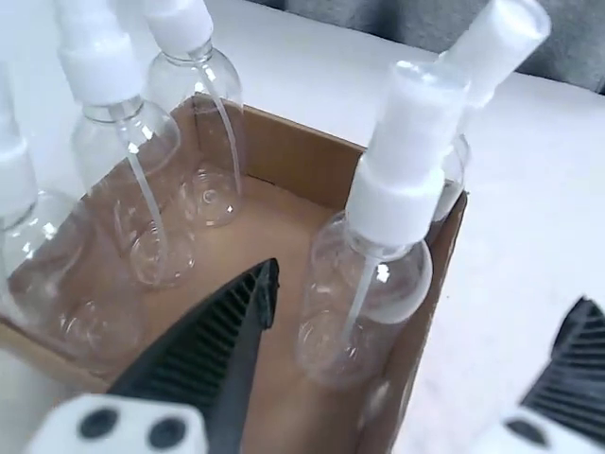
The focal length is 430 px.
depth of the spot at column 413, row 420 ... 0.206 m.
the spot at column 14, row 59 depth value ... 0.361 m.
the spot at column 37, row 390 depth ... 0.201 m.
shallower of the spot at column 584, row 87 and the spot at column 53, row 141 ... The spot at column 53, row 141.
